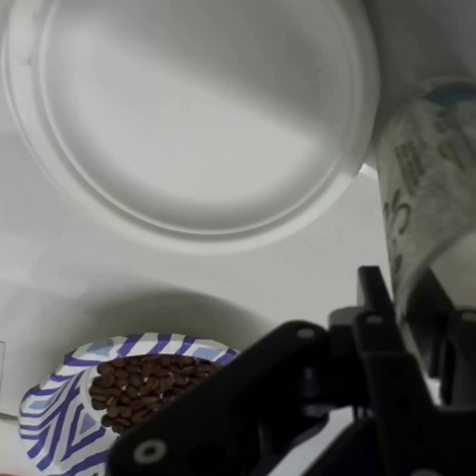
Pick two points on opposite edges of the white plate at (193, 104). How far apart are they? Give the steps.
True size ≈ 14.9 cm
Opposite edges: (19, 126), (371, 126)
Size in the image = 371 - 19 = 352 px
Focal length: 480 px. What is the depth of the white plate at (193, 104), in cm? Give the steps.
Depth = focal length × true size / size in the image = 480 × 14.9 / 352 = 20.3 cm
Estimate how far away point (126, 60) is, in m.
0.198
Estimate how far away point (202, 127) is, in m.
0.217
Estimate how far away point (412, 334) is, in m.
0.147
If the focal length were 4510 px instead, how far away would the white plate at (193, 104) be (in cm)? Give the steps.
Depth = focal length × true size / size in the image = 4510 × 14.9 / 352 = 190.9 cm
